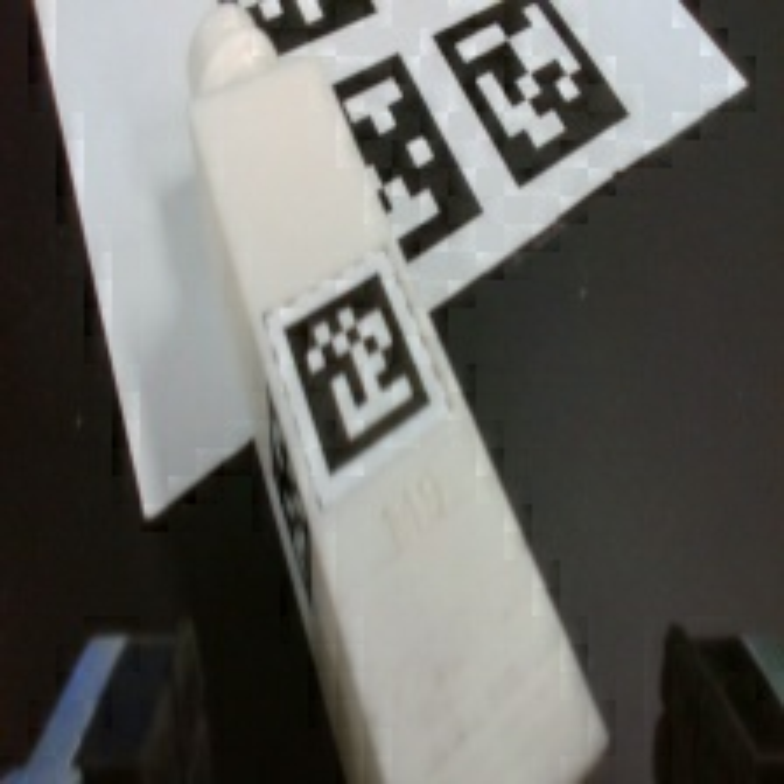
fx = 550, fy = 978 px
How wide is the black-and-white square tag at x=358, y=372, for grasping purposes? Tell me briefly. -> Just about 1.0 inches.
